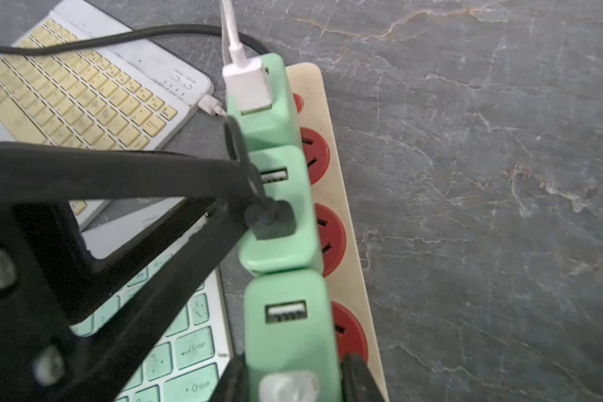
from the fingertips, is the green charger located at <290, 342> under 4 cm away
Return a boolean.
True
